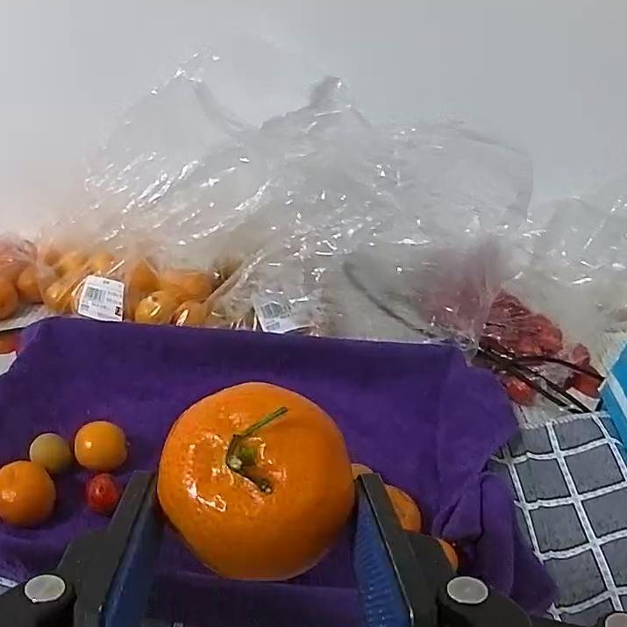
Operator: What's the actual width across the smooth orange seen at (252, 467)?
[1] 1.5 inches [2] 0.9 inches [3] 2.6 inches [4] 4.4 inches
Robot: 1
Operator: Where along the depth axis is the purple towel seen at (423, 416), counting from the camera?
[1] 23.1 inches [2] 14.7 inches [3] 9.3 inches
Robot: 2
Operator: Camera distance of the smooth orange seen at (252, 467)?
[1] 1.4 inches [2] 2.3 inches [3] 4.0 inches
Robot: 3
